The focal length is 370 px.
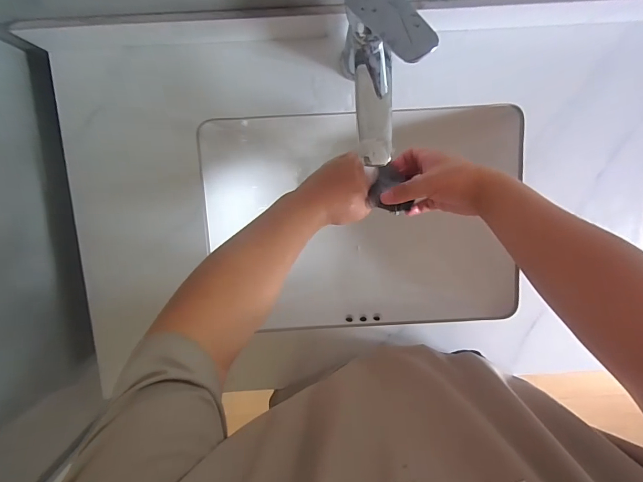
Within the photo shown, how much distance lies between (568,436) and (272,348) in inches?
13.54

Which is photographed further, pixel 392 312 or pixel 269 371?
pixel 392 312

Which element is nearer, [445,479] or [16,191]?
[445,479]

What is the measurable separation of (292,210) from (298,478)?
0.267 m

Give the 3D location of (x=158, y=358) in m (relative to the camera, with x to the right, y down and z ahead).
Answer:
(-0.120, 0.087, 0.272)

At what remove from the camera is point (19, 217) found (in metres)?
0.474

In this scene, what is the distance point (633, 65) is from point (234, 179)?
0.554m

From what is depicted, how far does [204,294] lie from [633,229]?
57.1cm

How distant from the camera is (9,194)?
0.463 m

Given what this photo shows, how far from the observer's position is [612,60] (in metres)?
0.478

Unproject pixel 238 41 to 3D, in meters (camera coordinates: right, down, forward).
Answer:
(-0.106, -0.253, 0.469)

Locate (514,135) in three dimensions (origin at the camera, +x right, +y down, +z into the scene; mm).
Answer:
(261, -143, 498)

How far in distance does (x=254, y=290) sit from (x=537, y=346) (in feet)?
1.407

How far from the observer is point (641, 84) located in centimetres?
47.6

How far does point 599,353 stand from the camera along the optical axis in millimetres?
315

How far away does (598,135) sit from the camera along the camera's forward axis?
50.0 centimetres

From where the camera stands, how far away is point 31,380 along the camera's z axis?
0.473m

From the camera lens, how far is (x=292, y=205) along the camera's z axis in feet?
1.419

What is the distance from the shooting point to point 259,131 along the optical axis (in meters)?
0.556

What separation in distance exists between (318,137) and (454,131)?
214mm

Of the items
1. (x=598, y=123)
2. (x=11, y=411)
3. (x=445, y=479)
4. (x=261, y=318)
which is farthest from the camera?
(x=598, y=123)

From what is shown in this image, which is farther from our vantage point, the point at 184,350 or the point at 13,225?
the point at 13,225

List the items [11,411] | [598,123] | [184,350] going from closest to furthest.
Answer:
1. [184,350]
2. [11,411]
3. [598,123]
